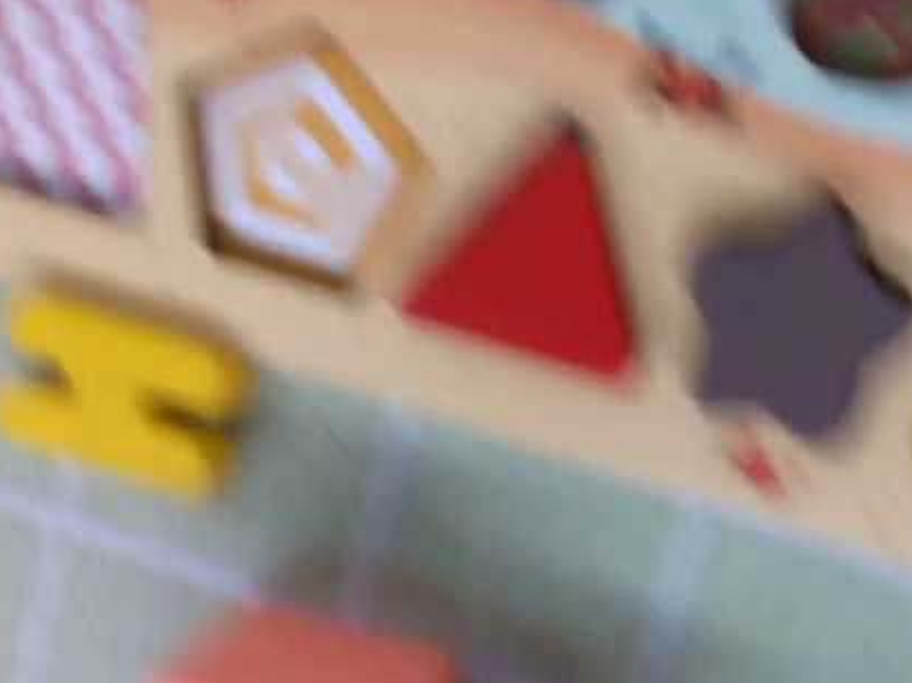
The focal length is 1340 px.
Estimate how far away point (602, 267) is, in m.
0.196
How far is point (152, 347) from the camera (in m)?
0.207
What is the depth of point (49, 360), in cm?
21.7
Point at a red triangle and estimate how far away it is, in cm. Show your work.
Pixel: (529, 282)
Edges: (515, 346), (580, 139)
Span in pixels = sqrt((580 - 515)^2 + (346 - 139)^2) = 217 px
True span ≈ 3.2 cm
Distance = focal length * true span / span in pixels = 1340 * 3.2 / 217 = 19.8 cm
